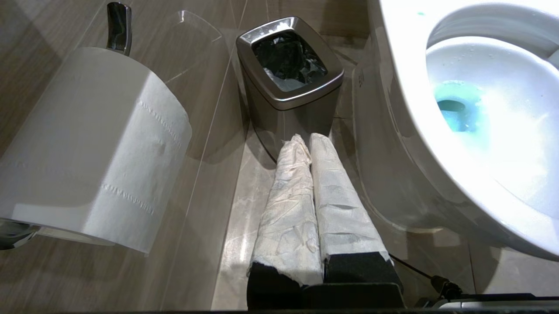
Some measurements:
Query: Depth order question: does the toilet paper roll at pixel x=87, y=144 come after the spot at x=164, y=145 going away from the camera?
Result: no
Query: Depth order question: does the spot at x=321, y=90 come after the spot at x=105, y=191 going away from the camera?
Result: yes
Query: Depth order question: does the spot at x=17, y=124 come after the spot at x=542, y=226 going away from the camera?
Result: no
Query: Depth order question: does the spot at x=41, y=75 come after the spot at x=203, y=55 going away from the camera?
Result: no
